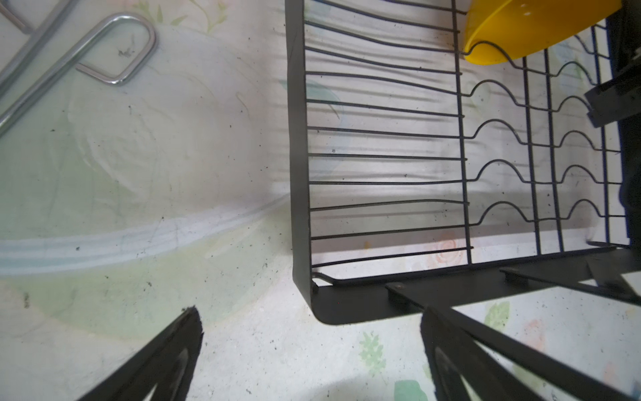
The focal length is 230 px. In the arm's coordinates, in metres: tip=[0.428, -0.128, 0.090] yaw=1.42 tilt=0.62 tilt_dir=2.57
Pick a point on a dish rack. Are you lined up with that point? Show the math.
Dish rack: pixel (381, 153)
Spot straight below the gripper: (282, 276)
Error right in the picture ≈ 0.084 m
Error up in the picture ≈ 0.091 m
Picture right, in the arm's axes = (cos(yaw), sin(yaw)) = (cos(1.42), sin(1.42)) = (0.150, 0.989)
Picture up, in the arm's axes = (-sin(yaw), cos(yaw)) = (-0.989, 0.150)
Move = error right * picture right + error up * picture up = 0.084 * (0.150, 0.989) + 0.091 * (-0.989, 0.150) = (-0.077, 0.097) m
Target = tip + move = (0.428, -0.128) + (-0.077, 0.097) = (0.351, -0.031) m
Distance to move = sqrt((-0.077)^2 + 0.097^2) = 0.124 m
Lined up (within 0.02 m)? 0.124 >= 0.02, so no
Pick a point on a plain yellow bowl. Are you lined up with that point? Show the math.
Plain yellow bowl: pixel (544, 21)
Spot straight below the gripper: (282, 276)
Error right in the picture ≈ 0.210 m
Error up in the picture ≈ 0.193 m
Picture right, in the arm's axes = (cos(yaw), sin(yaw)) = (cos(1.42), sin(1.42)) = (0.150, 0.989)
Picture up, in the arm's axes = (-sin(yaw), cos(yaw)) = (-0.989, 0.150)
Move = error right * picture right + error up * picture up = 0.210 * (0.150, 0.989) + 0.193 * (-0.989, 0.150) = (-0.159, 0.237) m
Target = tip + move = (0.428, -0.128) + (-0.159, 0.237) = (0.269, 0.109) m
Distance to move = sqrt((-0.159)^2 + 0.237^2) = 0.285 m
Lined up (within 0.02 m)? 0.285 >= 0.02, so no
